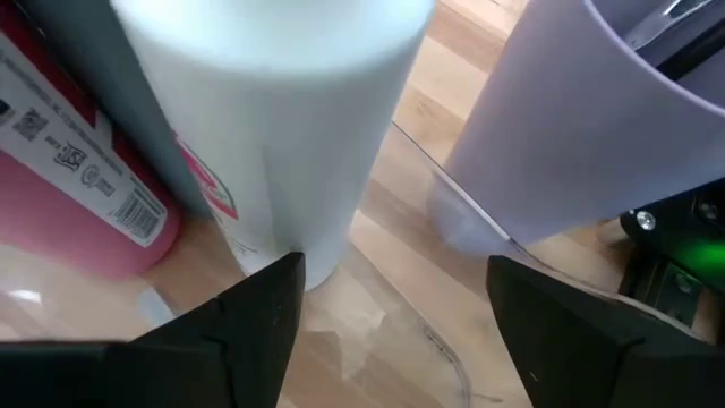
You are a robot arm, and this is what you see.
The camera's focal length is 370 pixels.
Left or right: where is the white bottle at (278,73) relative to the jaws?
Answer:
Left, judging by the image.
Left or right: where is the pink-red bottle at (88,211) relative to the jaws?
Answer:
Left, judging by the image.
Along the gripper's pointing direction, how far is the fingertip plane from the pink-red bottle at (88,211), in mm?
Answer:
Approx. 5 mm.
